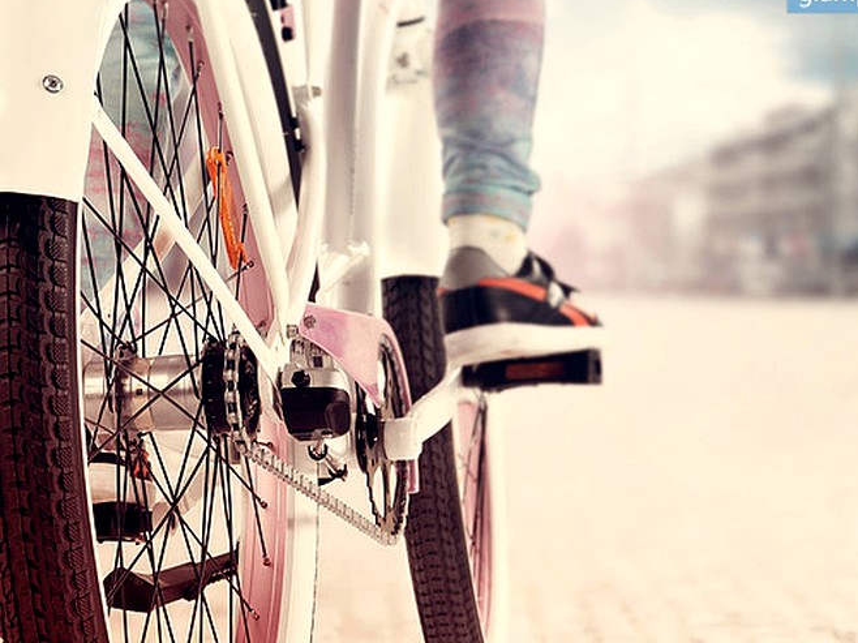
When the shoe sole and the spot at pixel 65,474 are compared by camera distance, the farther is the shoe sole.
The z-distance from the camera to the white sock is 5.6 ft.
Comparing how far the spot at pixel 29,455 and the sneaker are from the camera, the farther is the sneaker.
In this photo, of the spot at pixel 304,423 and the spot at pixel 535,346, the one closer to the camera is the spot at pixel 304,423.
